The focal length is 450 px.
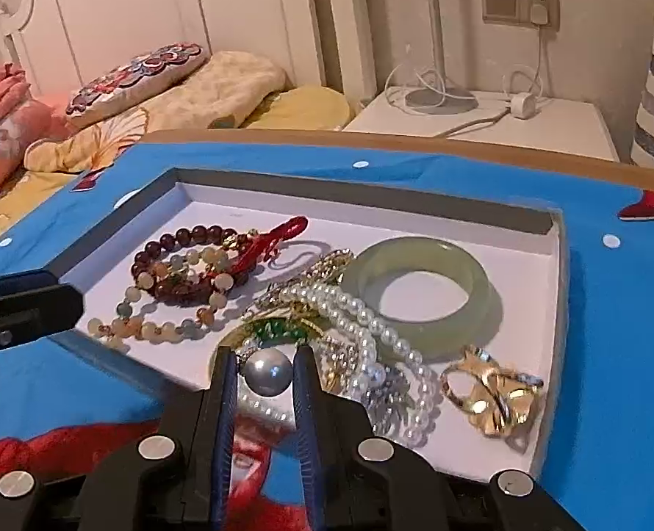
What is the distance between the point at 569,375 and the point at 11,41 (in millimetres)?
2066

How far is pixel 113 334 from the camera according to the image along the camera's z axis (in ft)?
0.773

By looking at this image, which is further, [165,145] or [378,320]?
[165,145]

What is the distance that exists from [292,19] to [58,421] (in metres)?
1.025

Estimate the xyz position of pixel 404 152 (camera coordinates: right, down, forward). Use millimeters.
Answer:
(66, -94, 369)

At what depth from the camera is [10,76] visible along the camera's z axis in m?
0.968

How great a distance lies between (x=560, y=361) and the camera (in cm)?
16.3

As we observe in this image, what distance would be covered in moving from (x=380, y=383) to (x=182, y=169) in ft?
0.808

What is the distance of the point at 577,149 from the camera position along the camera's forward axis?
67.6cm

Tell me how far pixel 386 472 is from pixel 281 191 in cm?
26.3

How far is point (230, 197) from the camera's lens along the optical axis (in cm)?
33.9

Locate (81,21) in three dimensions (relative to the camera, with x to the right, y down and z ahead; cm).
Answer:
(-79.0, -82.0, 119.0)

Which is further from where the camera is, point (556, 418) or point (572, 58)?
point (572, 58)

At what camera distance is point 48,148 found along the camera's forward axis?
931 millimetres

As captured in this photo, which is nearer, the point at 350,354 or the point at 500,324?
the point at 350,354

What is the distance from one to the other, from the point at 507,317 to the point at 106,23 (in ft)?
4.767

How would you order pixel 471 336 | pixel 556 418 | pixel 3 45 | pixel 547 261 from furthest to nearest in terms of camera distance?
pixel 3 45 > pixel 547 261 > pixel 471 336 > pixel 556 418

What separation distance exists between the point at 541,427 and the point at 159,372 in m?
0.155

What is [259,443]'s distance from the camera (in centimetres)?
18.4

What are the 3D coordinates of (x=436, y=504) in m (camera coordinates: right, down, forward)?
(0.019, 0.038, 0.065)

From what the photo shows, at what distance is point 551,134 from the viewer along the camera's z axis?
28.67 inches

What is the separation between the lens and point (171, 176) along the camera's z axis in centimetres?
34.6

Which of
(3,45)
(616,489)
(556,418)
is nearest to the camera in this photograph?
(616,489)
